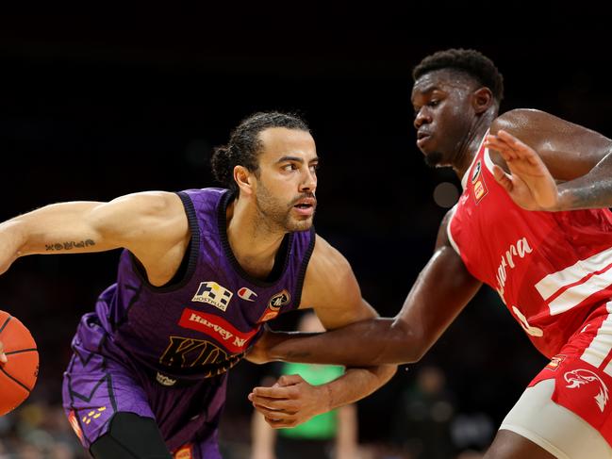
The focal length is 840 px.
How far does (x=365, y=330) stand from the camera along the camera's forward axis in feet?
14.4

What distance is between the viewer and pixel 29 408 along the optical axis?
10164 mm

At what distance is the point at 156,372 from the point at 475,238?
1701 mm

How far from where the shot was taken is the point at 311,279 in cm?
421

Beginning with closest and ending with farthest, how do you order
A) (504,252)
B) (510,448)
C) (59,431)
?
1. (510,448)
2. (504,252)
3. (59,431)

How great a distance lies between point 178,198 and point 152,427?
1074 millimetres

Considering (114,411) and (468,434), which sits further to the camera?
(468,434)

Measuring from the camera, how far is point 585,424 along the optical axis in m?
3.26

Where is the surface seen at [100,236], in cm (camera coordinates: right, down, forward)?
(-92, 3, 378)

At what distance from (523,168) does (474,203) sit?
0.97 metres

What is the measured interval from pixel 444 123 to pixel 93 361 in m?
2.15

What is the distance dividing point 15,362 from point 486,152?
2.28m

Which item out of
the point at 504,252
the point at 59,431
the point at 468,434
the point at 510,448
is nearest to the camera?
the point at 510,448

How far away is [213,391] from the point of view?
4379 mm

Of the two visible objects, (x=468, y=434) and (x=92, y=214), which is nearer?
(x=92, y=214)

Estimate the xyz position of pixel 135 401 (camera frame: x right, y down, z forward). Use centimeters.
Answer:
(-78, 79, 386)

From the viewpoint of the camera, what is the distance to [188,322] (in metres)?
3.97

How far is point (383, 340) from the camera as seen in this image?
439 centimetres

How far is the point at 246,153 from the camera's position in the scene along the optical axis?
13.9 ft

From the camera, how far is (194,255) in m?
3.89

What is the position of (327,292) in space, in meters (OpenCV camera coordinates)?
(0.11, 0.32, 4.26)

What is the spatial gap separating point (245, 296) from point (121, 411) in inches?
30.4

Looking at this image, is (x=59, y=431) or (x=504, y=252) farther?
(x=59, y=431)
